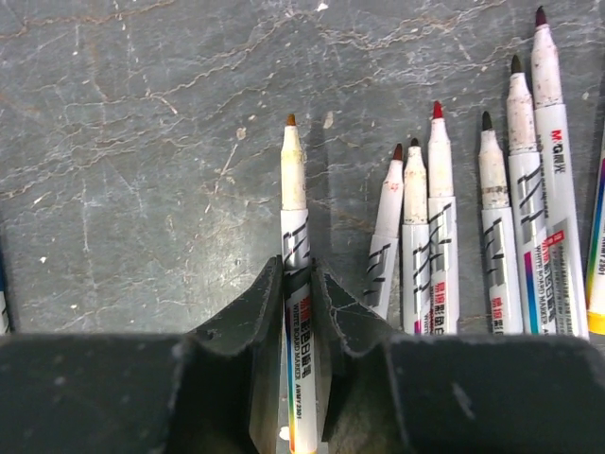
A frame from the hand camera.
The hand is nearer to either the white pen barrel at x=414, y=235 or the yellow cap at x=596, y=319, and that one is the white pen barrel.
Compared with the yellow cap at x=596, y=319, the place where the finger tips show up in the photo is higher.
